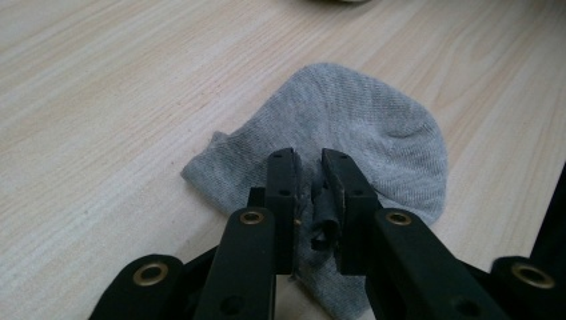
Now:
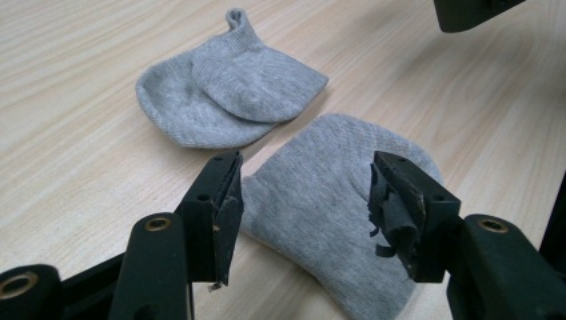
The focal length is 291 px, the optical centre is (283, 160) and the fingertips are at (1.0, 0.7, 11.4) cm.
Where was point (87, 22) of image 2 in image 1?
out of view
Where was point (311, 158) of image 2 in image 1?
[290, 122]
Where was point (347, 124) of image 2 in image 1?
[337, 78]
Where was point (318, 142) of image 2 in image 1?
[299, 101]
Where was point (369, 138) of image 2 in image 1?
[363, 95]
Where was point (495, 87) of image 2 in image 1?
[504, 46]
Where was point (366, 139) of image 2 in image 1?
[359, 96]
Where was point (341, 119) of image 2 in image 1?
[329, 71]
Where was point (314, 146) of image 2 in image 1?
[293, 107]
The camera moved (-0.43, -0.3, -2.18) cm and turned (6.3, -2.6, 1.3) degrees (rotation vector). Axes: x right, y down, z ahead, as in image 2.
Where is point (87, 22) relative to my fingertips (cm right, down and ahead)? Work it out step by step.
Same point in image 1: out of view, so can't triangulate
Estimated depth ≈ 19.6 cm
Right of the camera ≈ -13.4 cm
Down from the camera ≈ -9.5 cm
Offset = (right, down, depth) − fingertips = (-13.4, -9.5, 19.6) − (1.0, 0.7, 11.4) = (-14.4, -10.2, 8.2) cm
Between the fingers? no
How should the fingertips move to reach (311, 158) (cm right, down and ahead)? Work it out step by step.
Same point in image 1: (290, 122)
Lens distortion: small
Without the rotation = (290, 122) rotated by (-6.3, 2.6, -1.3) degrees = (303, 154)
Shift in x = 303 − 311 = -8 px, too small to triangulate
Estimated depth ≈ 13.2 cm
Right of the camera = (x − centre x) × depth ÷ focal length = (311 − 283) × 13.2 ÷ 291 = 1.3 cm
Down from the camera = (y − centre y) × depth ÷ focal length = (158 − 160) × 13.2 ÷ 291 = -0.1 cm
Offset = (right, down, depth) − fingertips = (1.3, -0.1, 13.2) − (1.0, 0.7, 11.4) = (0.3, -0.8, 1.8) cm
Between the fingers? no
